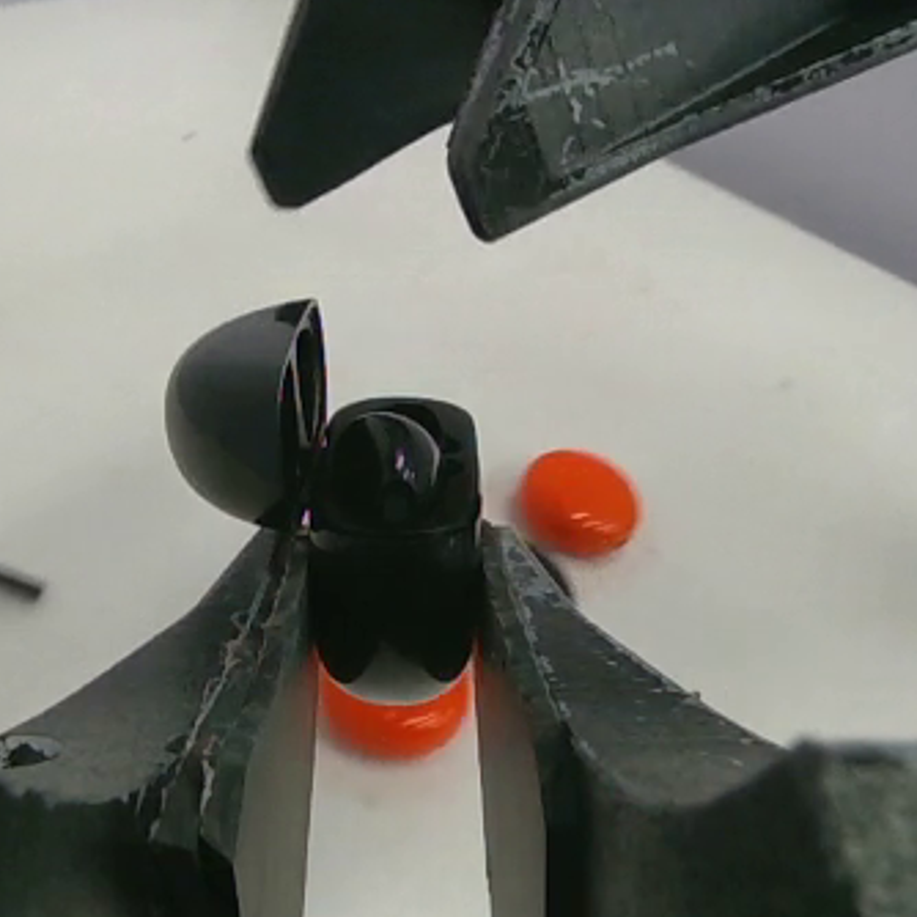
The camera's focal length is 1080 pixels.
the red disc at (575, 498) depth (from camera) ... 42 cm.
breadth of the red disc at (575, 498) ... 5 cm.
